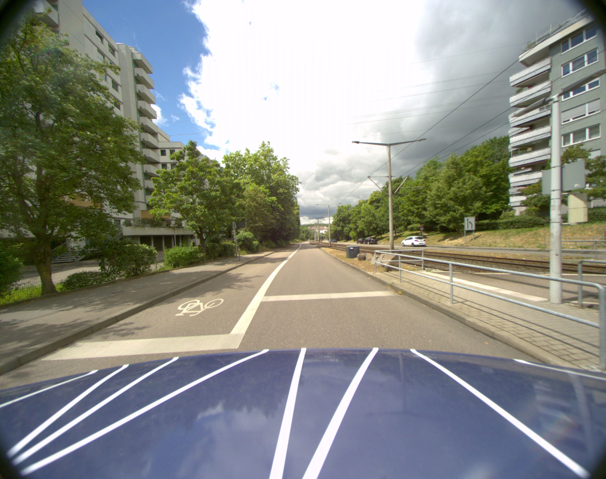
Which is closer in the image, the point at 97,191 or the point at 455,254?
the point at 97,191

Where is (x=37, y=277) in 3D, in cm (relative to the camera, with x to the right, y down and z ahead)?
(-786, 106, 627)

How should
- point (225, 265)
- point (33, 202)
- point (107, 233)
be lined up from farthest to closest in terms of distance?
point (225, 265)
point (107, 233)
point (33, 202)

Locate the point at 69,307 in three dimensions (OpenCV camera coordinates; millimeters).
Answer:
(-5999, 1681, 5437)

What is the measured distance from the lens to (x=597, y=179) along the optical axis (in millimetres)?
19772

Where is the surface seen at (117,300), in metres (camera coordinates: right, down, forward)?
(-5.35, 1.68, 6.08)

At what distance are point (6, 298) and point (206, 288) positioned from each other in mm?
4733

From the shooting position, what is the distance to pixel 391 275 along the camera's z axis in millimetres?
8566

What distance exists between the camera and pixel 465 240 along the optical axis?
26.1m

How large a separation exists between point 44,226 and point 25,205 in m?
1.12

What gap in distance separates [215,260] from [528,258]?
65.0 feet

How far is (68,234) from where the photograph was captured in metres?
7.48

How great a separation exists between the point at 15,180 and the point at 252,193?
2434 cm

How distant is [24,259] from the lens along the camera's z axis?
19.2 ft

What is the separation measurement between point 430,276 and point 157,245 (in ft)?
114

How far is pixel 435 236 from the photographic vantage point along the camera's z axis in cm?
3359

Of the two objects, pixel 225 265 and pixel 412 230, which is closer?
pixel 225 265

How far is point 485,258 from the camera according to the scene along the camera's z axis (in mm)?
12794

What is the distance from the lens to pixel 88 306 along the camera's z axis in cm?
555

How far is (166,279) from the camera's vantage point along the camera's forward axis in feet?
30.8

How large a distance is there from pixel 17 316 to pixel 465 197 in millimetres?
38690

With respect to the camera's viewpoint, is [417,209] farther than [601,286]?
Yes

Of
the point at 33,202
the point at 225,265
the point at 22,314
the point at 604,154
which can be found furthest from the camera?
the point at 604,154
